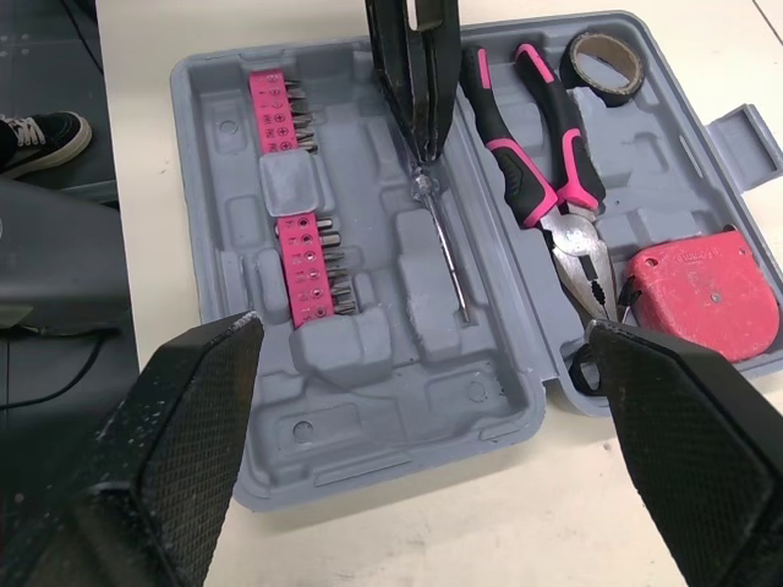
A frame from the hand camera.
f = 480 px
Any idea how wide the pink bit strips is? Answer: To grasp the pink bit strips, the gripper must open about 1.6 cm.
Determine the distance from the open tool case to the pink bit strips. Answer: A string stretched from the open tool case to the pink bit strips would measure 6.7 cm.
